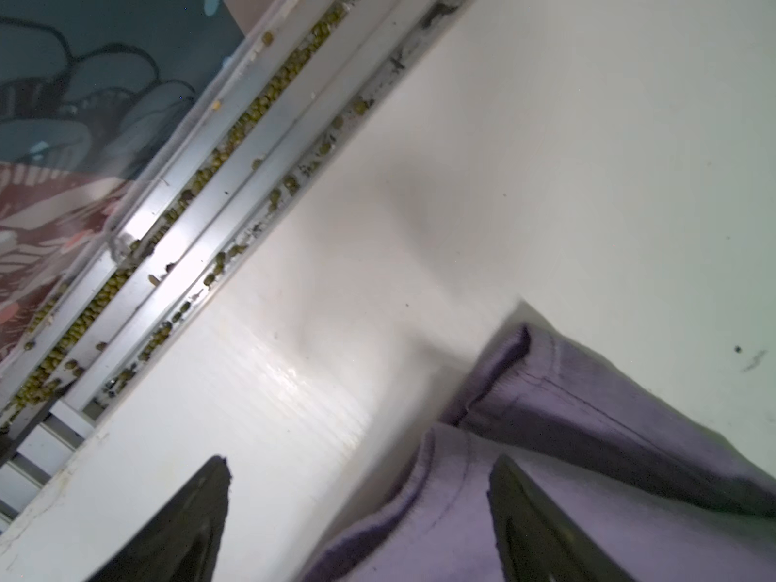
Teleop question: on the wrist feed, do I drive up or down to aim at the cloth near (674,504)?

down

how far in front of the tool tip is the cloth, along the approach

2.3 cm

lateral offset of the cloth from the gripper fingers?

right by 13.8 cm

